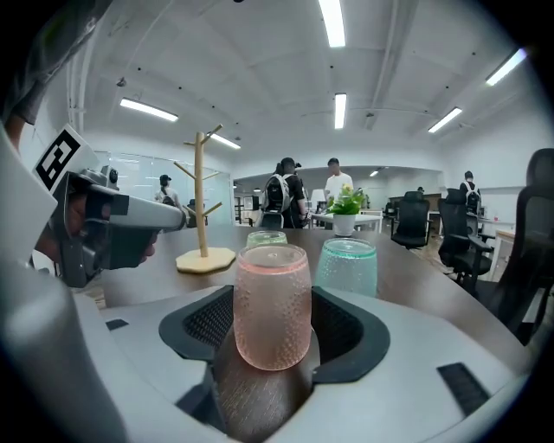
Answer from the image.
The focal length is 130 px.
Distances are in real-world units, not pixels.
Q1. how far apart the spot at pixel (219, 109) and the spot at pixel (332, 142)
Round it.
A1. Estimated: 3.6 m.

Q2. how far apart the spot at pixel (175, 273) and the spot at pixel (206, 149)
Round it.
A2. Estimated: 5.0 m.

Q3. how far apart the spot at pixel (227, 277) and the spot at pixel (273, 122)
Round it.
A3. Estimated: 4.7 m.

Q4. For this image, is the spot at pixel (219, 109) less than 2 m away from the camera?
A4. no

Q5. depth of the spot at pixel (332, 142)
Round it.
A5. 3.7 m.

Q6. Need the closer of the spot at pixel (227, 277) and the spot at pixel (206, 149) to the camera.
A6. the spot at pixel (227, 277)

